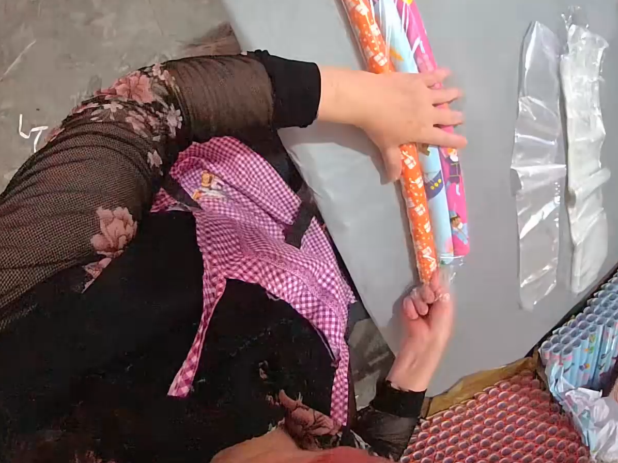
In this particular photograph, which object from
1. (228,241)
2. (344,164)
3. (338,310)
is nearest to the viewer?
(228,241)

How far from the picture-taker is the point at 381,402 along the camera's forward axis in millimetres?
607

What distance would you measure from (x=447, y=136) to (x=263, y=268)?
0.868 feet

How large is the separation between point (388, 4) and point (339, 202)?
259 millimetres

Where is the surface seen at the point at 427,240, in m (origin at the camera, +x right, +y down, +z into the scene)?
(0.161, 0.013, 0.414)

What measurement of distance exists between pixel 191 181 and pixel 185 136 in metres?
0.166

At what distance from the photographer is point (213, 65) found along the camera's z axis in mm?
232

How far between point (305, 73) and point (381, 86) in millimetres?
79

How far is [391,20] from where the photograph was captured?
0.301 meters

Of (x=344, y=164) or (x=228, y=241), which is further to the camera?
(x=344, y=164)

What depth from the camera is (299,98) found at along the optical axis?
282 mm

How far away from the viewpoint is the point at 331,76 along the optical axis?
0.889 feet

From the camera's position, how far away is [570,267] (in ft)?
1.636

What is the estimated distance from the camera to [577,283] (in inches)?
19.96

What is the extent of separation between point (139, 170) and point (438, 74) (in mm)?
324

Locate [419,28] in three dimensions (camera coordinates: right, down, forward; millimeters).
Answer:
(137, -239, 309)

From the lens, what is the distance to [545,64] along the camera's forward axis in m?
0.348

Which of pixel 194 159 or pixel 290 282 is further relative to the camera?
pixel 194 159

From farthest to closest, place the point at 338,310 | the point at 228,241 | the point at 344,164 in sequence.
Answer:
the point at 344,164 → the point at 338,310 → the point at 228,241

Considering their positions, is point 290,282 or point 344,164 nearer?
point 290,282

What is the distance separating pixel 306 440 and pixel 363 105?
0.937 feet

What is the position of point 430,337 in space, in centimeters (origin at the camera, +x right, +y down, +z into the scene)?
(17.3, 15.1, 41.3)

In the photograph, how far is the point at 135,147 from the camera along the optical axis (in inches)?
7.07
